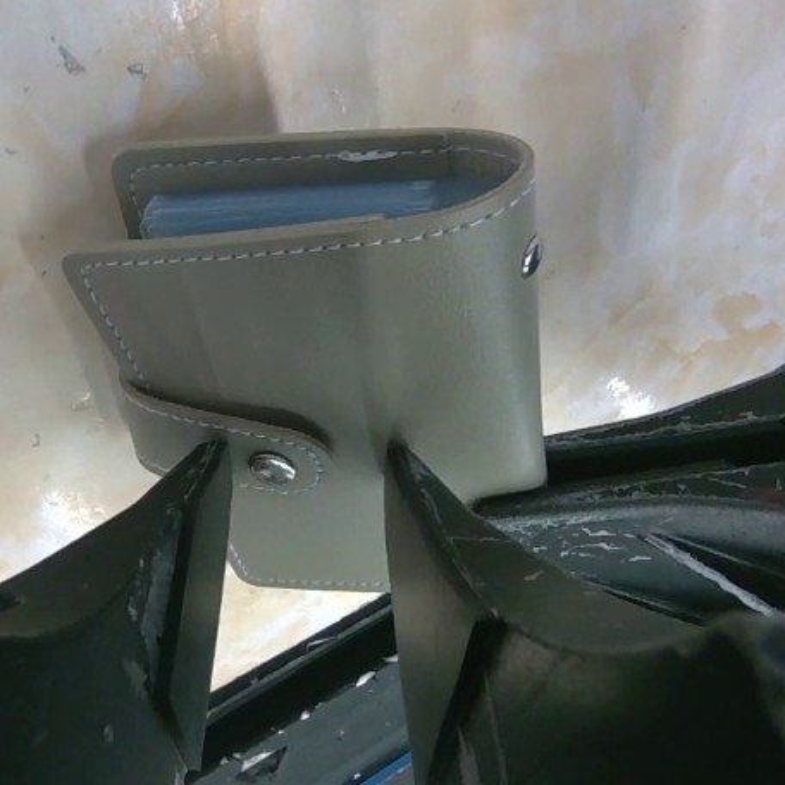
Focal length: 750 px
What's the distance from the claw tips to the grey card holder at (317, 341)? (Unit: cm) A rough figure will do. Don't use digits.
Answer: three centimetres
